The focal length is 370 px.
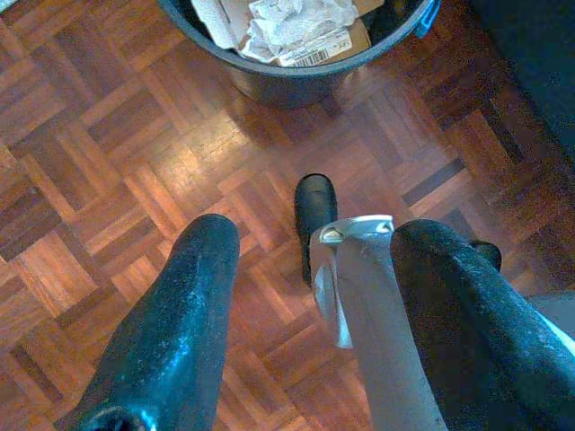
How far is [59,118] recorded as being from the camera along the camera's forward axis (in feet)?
2.046

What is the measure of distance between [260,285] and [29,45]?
0.572m

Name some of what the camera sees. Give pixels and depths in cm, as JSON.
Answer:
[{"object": "parquet floor", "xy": [207, 135], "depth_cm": 63.4}]

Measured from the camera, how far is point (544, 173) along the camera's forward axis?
649 mm

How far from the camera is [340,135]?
0.634m

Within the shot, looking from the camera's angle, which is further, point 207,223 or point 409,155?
point 409,155

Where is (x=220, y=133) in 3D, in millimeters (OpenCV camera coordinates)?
(-121, -141, 634)

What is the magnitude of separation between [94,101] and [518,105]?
744mm

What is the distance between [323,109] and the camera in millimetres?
630

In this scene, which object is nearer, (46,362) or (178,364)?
(178,364)

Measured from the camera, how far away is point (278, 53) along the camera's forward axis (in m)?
0.444

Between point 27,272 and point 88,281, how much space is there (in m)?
0.107

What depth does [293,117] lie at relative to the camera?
0.630 metres

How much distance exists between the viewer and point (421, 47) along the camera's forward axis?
0.625 metres

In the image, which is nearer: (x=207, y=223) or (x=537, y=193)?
(x=207, y=223)

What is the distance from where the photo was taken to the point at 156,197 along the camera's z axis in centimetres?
63.8

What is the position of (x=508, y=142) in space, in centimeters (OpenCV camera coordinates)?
(39.2, -12.8, 64.3)

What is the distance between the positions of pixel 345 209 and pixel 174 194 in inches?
11.87
